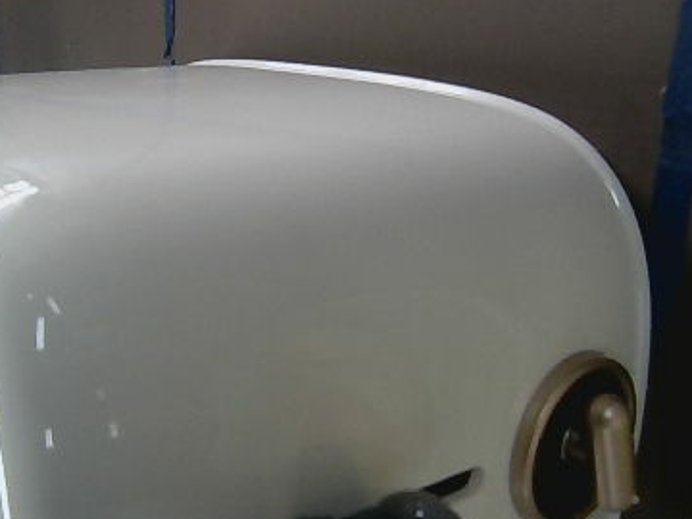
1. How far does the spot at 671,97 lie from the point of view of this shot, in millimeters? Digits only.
212
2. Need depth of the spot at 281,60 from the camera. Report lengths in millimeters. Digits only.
329
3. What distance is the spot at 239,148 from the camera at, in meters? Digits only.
0.168
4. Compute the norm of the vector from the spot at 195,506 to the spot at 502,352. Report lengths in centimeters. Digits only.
7.1
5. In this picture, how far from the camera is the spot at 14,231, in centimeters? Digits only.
14.0
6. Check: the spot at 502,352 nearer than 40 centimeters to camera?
Yes.
